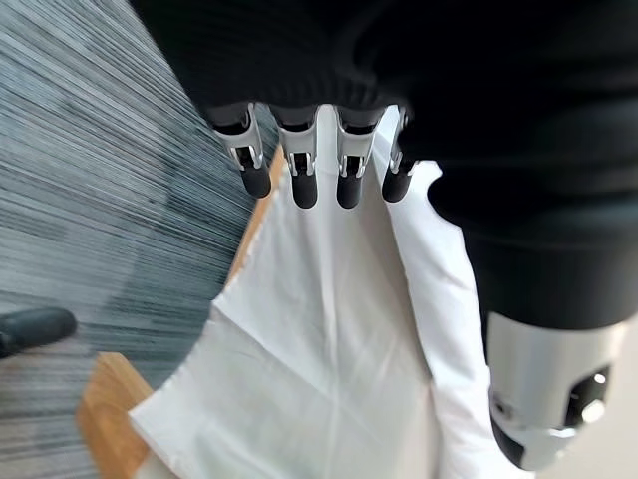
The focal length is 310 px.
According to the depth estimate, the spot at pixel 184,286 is 648 millimeters from the camera.
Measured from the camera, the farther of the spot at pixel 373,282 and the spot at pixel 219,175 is the spot at pixel 219,175.
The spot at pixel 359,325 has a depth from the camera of 327 millimeters.
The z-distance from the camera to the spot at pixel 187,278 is 646 millimeters.
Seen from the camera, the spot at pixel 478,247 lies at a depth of 65 millimeters.
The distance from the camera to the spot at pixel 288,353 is 358 millimeters.
